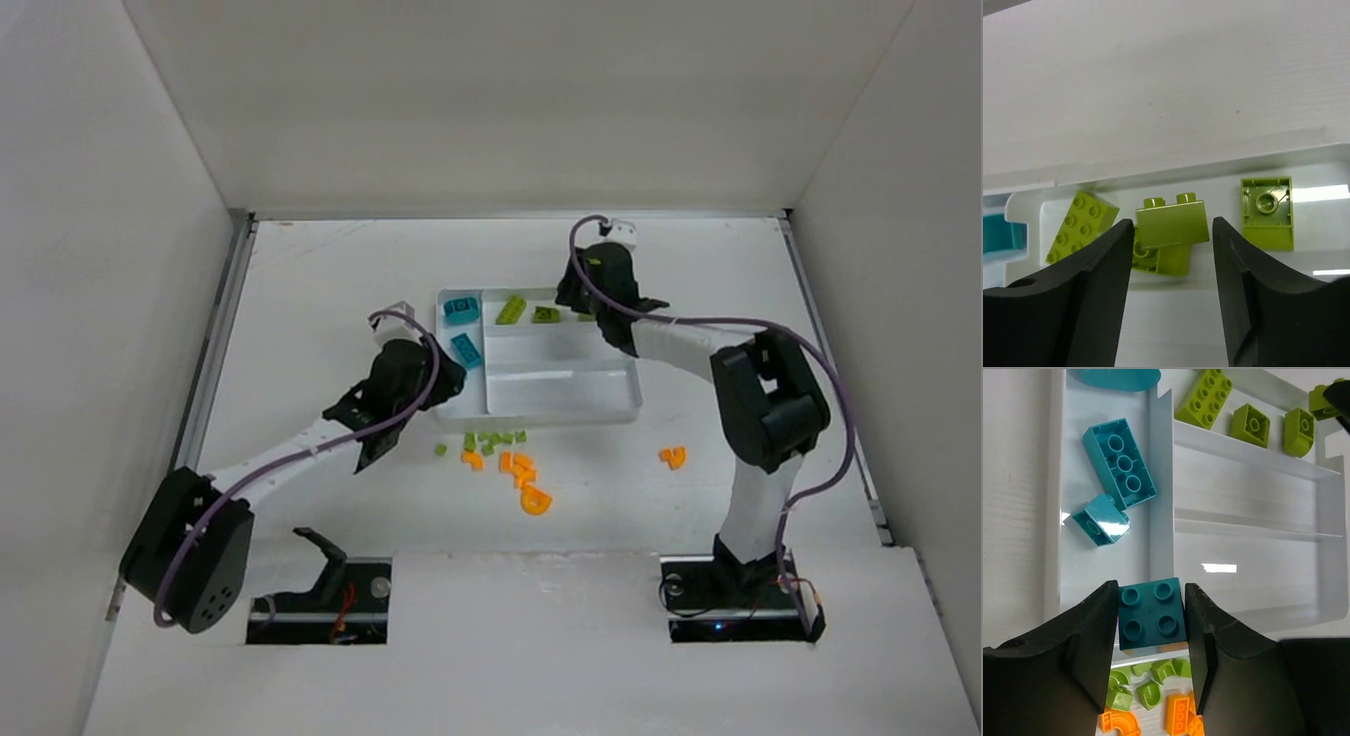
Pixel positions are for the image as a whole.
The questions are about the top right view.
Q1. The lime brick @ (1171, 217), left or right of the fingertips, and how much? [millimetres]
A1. 1 mm to the left

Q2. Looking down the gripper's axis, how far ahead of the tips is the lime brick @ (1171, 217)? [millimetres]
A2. 7 mm

